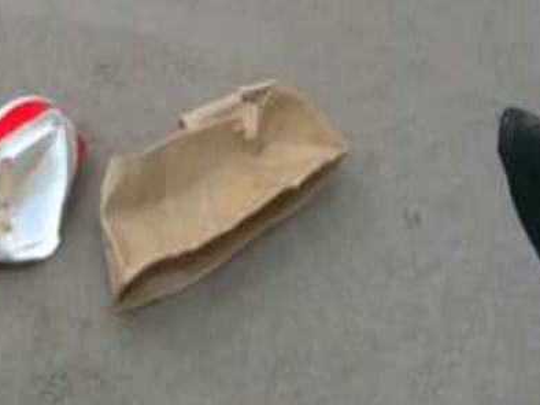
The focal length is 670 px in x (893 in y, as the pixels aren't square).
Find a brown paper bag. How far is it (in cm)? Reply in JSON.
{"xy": [187, 201], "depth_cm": 49.7}
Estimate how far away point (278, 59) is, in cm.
66.5
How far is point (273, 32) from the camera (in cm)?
69.3
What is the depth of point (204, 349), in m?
0.463
